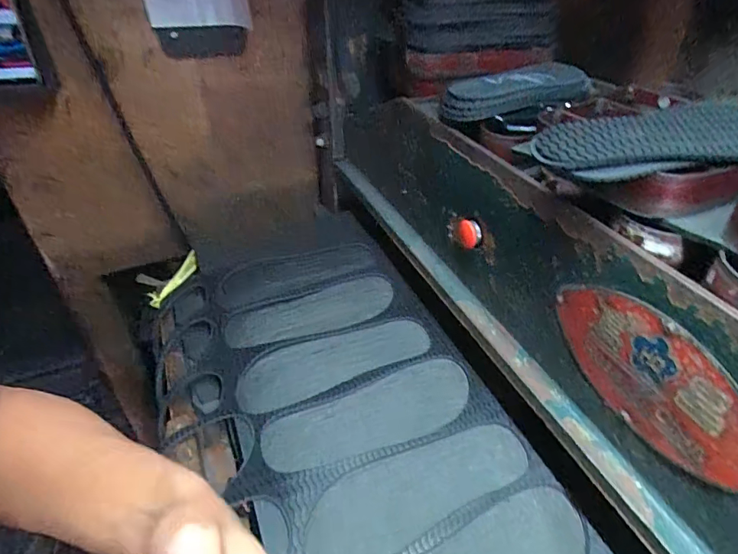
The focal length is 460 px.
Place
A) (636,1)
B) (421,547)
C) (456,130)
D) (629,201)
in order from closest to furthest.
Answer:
1. (629,201)
2. (421,547)
3. (456,130)
4. (636,1)

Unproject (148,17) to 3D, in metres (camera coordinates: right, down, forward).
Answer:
(-0.396, -0.471, 0.882)

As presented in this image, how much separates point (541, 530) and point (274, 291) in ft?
1.820

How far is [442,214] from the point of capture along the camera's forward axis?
2.267 feet

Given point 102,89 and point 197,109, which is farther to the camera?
point 197,109

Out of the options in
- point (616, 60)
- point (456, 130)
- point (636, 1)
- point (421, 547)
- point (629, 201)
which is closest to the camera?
point (629, 201)

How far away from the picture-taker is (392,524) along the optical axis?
0.508 meters

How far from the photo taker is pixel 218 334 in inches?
29.26

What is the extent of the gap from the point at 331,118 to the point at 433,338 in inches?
21.53

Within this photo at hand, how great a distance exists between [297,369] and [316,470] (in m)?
0.166

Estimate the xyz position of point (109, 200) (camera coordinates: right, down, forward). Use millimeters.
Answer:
(-533, -159, 1015)

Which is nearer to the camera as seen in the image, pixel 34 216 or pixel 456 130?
pixel 456 130

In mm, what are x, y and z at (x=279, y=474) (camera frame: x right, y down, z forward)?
(-102, 230, 552)

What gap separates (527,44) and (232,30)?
1.757 ft

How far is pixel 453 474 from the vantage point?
550 mm

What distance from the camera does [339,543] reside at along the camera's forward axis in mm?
493

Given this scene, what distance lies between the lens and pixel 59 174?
0.975 metres

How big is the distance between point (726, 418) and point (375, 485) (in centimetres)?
36.9

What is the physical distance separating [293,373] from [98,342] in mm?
805

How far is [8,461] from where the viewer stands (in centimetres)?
33.6

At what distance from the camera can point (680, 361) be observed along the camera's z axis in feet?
1.169

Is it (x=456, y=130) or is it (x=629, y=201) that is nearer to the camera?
(x=629, y=201)

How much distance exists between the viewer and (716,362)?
1.085 feet
